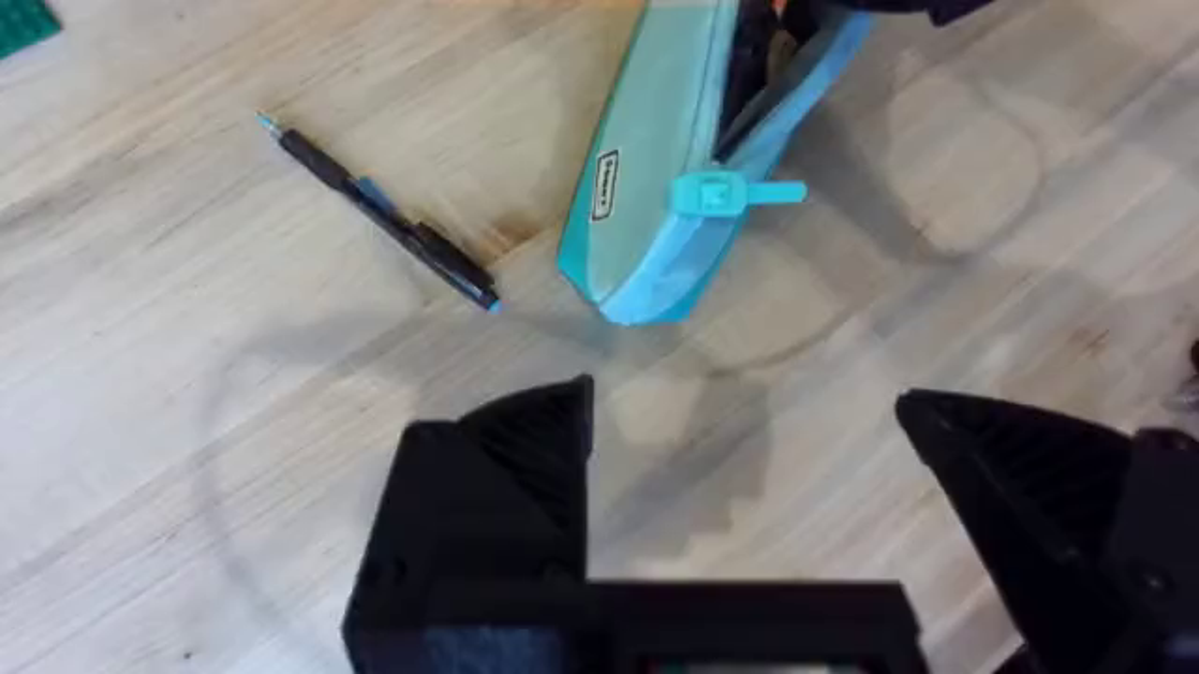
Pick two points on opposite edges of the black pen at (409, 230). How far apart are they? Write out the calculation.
True span ~ 14.9 cm
Endpoints: (261, 112), (501, 304)
Span in the image = sqrt((501 - 261)**2 + (304 - 112)**2) = 307 px
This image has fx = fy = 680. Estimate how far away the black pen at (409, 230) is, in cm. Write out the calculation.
Depth = focal length * true span / span in the image = 680 * 14.9 / 307 = 33.0 cm
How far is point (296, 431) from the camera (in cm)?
32.8
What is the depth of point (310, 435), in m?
0.329
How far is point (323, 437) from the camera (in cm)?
33.0
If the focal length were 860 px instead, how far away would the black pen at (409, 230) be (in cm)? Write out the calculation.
Depth = focal length * true span / span in the image = 860 * 14.9 / 307 = 41.7 cm
